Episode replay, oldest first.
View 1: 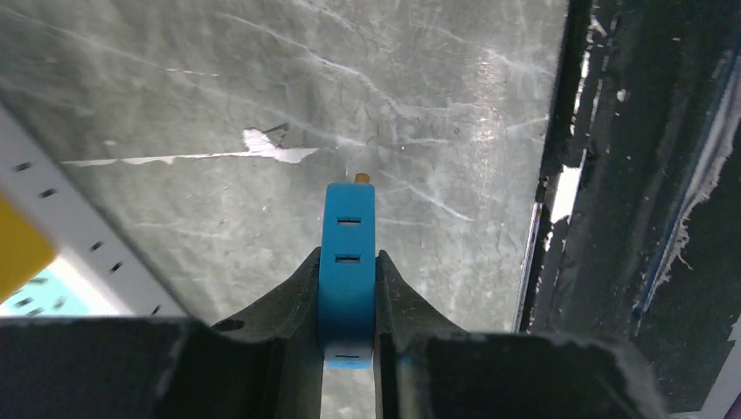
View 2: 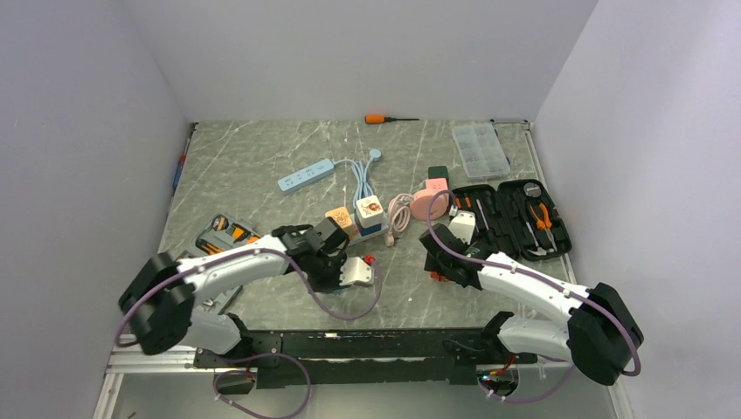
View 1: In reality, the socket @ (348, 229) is 1.6 cm wide.
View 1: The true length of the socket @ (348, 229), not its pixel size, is 5.8 cm.
